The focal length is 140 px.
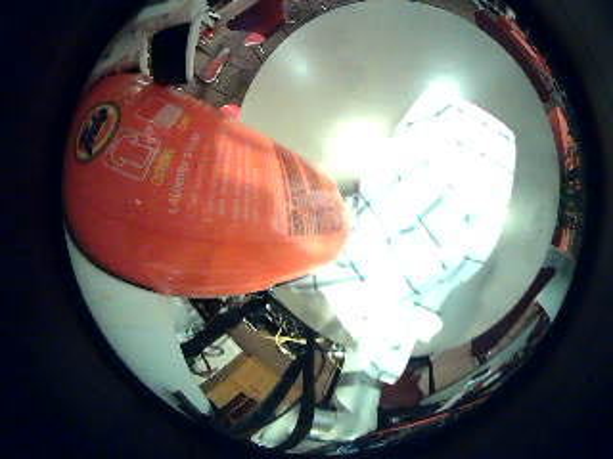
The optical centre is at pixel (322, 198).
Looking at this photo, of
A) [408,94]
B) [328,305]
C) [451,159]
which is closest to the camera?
[451,159]

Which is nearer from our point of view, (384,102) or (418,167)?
(418,167)

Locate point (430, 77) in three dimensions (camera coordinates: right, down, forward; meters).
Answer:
(0.183, -0.209, 0.177)

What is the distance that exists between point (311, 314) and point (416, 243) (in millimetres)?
246

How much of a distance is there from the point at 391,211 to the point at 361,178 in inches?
2.64

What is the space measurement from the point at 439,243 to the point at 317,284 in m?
0.196

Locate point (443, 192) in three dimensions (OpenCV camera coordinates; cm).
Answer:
(15.0, 0.1, 15.8)

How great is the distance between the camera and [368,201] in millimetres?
184

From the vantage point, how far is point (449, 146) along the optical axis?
6.27 inches

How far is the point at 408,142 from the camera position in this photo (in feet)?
0.563

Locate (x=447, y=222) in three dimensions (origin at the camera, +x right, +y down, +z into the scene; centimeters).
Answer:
(15.5, 4.1, 15.3)

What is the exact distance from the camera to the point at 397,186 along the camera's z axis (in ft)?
0.572

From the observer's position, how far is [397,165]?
176 millimetres

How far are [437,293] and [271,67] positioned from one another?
582 millimetres

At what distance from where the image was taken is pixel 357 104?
216mm

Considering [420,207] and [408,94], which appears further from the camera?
[408,94]

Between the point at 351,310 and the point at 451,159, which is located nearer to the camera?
the point at 451,159

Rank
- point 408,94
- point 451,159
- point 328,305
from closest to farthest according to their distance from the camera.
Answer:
point 451,159 < point 408,94 < point 328,305

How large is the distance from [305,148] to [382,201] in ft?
0.505

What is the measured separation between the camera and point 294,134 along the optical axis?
0.248 meters

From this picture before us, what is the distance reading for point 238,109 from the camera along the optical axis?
0.752 m

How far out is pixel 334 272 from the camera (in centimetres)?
20.8

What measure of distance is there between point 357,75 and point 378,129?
121 mm
